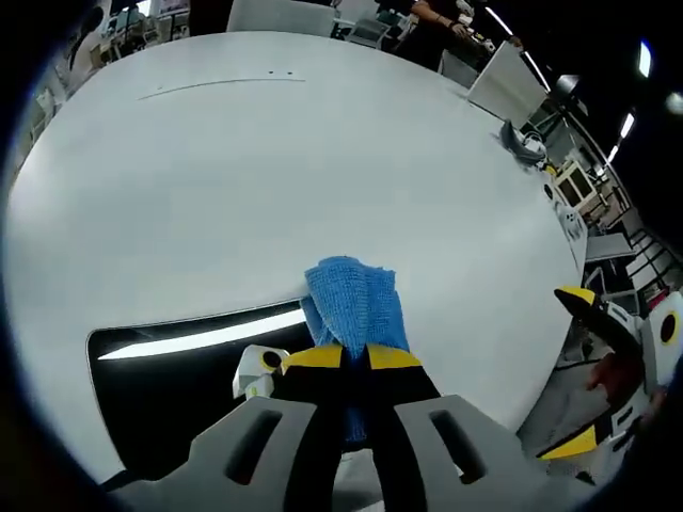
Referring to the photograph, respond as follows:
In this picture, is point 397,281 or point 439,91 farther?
point 439,91

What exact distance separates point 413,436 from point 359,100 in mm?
399

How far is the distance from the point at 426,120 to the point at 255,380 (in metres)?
0.462

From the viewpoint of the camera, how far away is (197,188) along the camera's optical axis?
5.89 inches

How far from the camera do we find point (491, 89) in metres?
0.682

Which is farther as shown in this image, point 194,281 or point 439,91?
point 439,91

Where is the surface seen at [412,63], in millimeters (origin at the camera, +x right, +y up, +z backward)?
(305, 928, -792)

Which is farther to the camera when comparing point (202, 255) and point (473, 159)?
point (473, 159)

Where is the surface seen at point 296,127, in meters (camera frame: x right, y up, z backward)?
(-0.062, 0.141, -0.223)

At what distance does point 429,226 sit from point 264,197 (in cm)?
15.6

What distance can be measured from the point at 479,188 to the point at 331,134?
0.768 ft

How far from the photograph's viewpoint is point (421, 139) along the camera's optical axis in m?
0.308

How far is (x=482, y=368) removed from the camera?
15.9 cm

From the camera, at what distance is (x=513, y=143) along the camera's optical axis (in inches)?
20.72

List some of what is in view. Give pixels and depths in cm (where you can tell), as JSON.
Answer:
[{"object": "mirror", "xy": [171, 373]}, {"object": "cloth", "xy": [356, 304], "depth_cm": 12.2}]

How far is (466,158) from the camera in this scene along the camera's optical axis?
0.340 m

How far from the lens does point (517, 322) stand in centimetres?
19.9

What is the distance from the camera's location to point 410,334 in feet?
0.507
